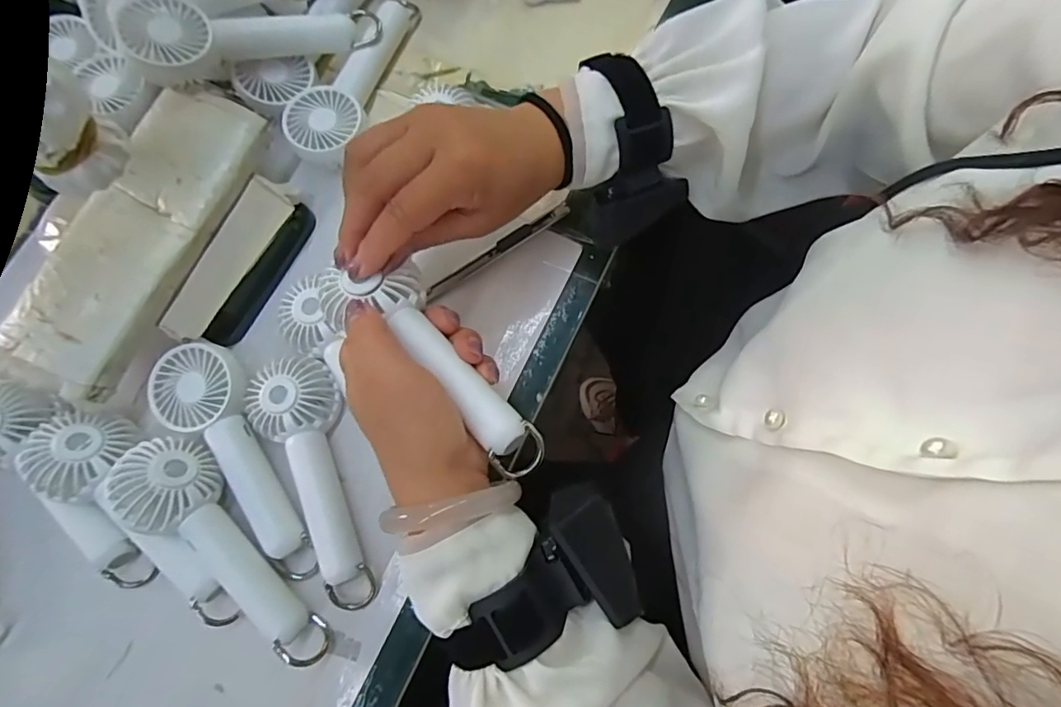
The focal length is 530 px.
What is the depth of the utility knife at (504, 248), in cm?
38.7
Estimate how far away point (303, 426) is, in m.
0.33
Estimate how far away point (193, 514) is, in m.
0.31
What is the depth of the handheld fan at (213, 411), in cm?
34.3
